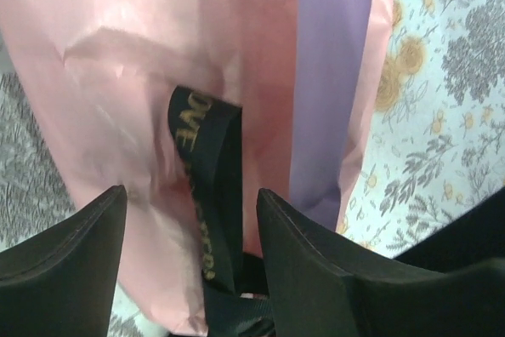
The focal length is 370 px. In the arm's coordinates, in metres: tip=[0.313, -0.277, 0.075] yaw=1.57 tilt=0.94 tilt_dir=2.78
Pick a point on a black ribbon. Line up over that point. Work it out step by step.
Black ribbon: pixel (203, 119)
Where the gripper would land: (193, 195)
Offset right in the image ≈ 0.002 m
Offset up in the image ≈ 0.030 m
Image right, in the arm's axes = (cos(yaw), sin(yaw)) = (cos(1.57), sin(1.57)) = (0.001, 1.000)
Image up, in the arm's axes = (-sin(yaw), cos(yaw)) = (-1.000, 0.001)
Move = offset right × image right + offset up × image up = 0.002 × (0.001, 1.000) + 0.030 × (-1.000, 0.001) = (-0.030, 0.002) m
Goal = tip + move = (0.313, -0.277) + (-0.030, 0.002) = (0.283, -0.275) m
Length of the move = √((-0.030)² + 0.002²) = 0.030 m
Already lined up (within 0.02 m)? 0.030 ≥ 0.02, so no
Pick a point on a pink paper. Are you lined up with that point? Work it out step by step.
Pink paper: pixel (133, 18)
Where the gripper would land: (193, 195)
Offset right in the image ≈ -0.022 m
Offset up in the image ≈ 0.072 m
Image right, in the arm's axes = (cos(yaw), sin(yaw)) = (cos(1.57), sin(1.57)) = (0.001, 1.000)
Image up, in the arm's axes = (-sin(yaw), cos(yaw)) = (-1.000, 0.001)
Move = offset right × image right + offset up × image up = -0.022 × (0.001, 1.000) + 0.072 × (-1.000, 0.001) = (-0.072, -0.022) m
Goal = tip + move = (0.313, -0.277) + (-0.072, -0.022) = (0.241, -0.299) m
Length of the move = √((-0.072)² + (-0.022)²) = 0.075 m
Lined up (within 0.02 m)? 0.075 ≥ 0.02, so no
